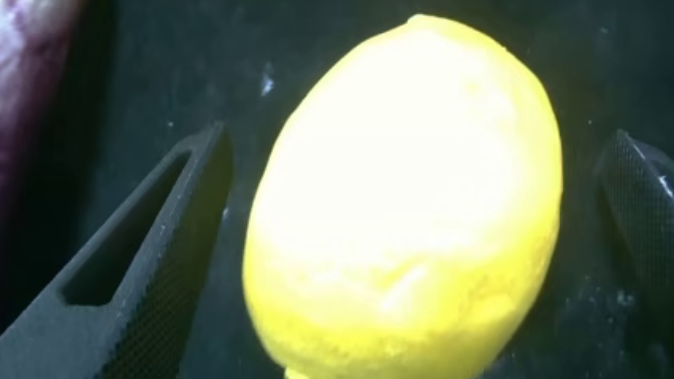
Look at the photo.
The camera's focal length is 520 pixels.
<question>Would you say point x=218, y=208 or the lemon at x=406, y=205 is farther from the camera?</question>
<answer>point x=218, y=208</answer>
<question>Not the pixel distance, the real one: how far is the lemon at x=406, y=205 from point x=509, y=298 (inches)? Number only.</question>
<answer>1.0</answer>
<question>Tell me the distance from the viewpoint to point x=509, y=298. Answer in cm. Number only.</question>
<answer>9.0</answer>
